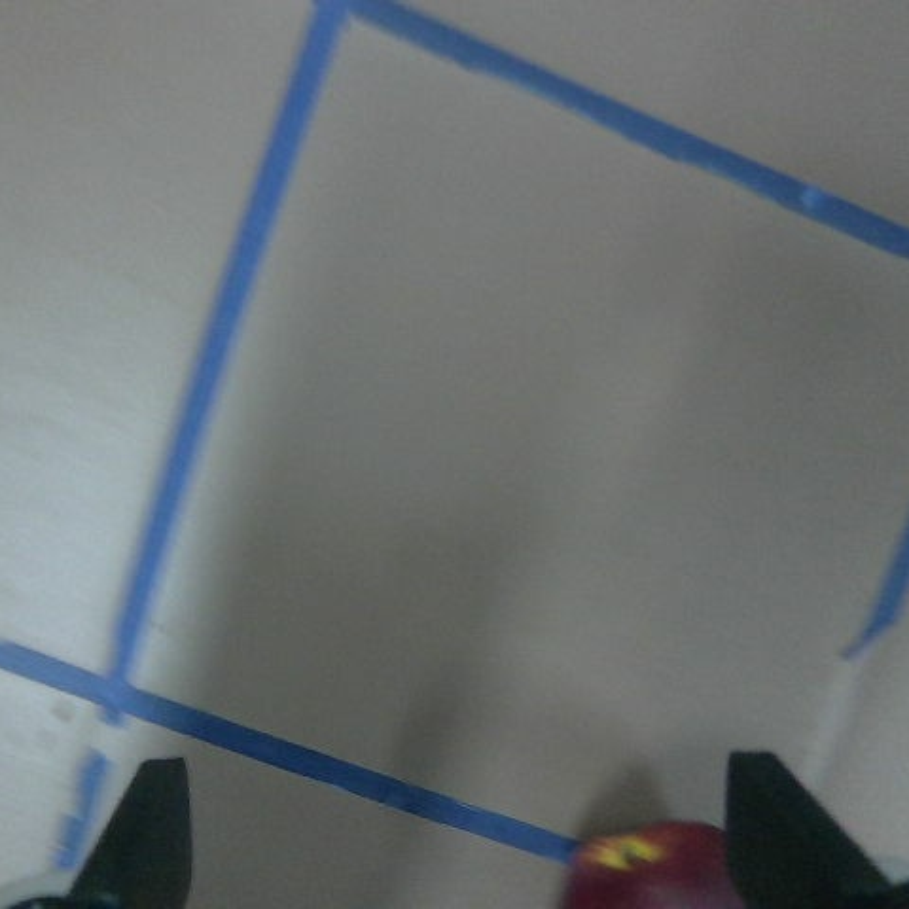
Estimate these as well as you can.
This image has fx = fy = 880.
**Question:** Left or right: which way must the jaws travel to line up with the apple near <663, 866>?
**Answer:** right

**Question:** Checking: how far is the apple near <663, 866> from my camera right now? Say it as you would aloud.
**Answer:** thirty-one centimetres

